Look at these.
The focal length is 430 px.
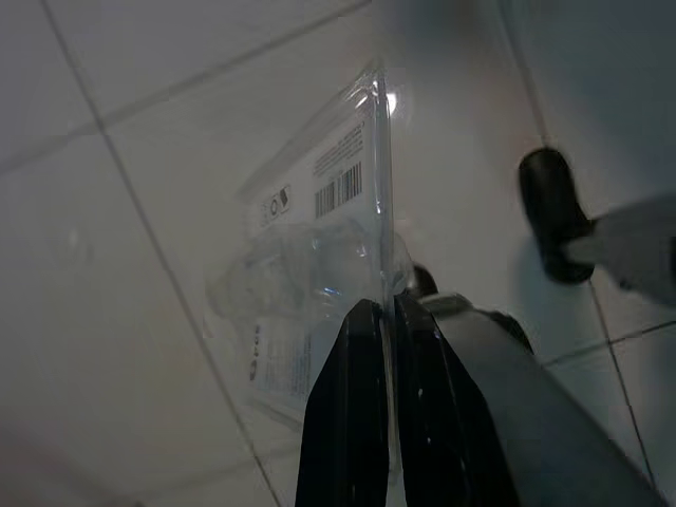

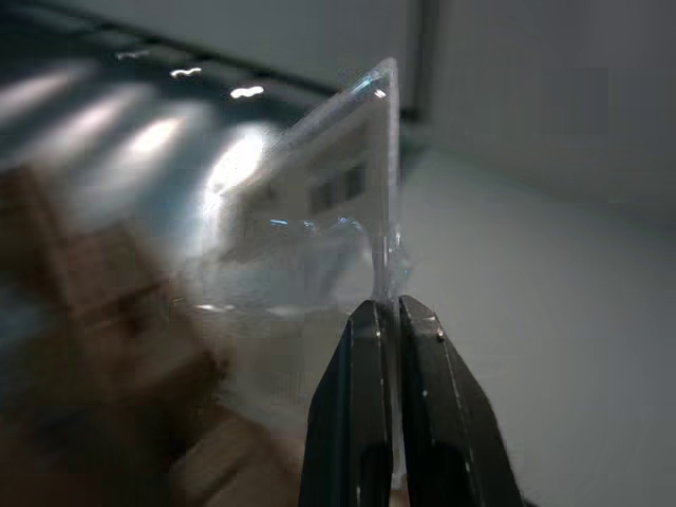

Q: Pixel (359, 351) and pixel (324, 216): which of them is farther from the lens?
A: pixel (324, 216)
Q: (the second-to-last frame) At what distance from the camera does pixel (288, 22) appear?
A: 586 mm
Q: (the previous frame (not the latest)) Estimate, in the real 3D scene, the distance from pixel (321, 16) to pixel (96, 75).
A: 329 mm
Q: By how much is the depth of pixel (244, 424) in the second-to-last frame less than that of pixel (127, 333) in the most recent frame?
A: 156 mm
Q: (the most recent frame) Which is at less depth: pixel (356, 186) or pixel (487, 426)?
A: pixel (487, 426)
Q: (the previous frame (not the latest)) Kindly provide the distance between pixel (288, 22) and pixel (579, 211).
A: 468 mm
